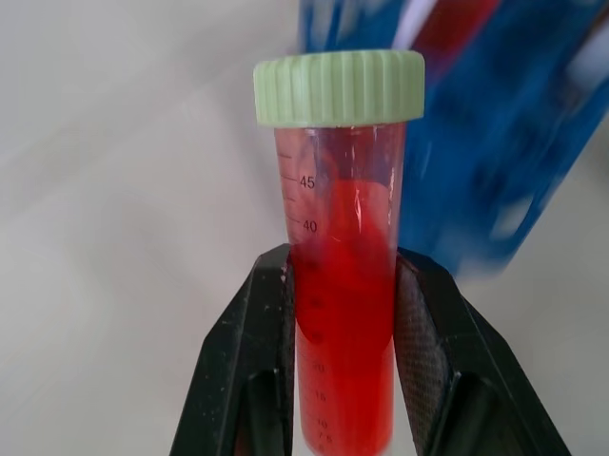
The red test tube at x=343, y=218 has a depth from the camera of 3.1 in.
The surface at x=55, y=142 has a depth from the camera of 6.2 in.
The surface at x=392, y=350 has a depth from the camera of 3.8 in.
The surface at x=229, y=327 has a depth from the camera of 2.7 in.
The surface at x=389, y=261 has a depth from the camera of 3.4 in.
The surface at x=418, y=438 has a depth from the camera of 2.9 in.
